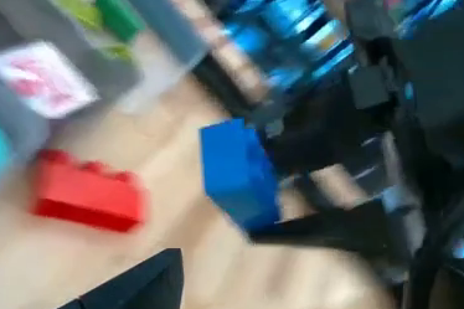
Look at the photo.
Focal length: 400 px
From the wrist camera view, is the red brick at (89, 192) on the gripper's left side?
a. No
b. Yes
b.
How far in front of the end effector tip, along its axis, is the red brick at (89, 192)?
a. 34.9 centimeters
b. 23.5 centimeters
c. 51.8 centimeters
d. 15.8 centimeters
b.
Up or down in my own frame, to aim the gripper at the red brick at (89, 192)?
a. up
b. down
b.
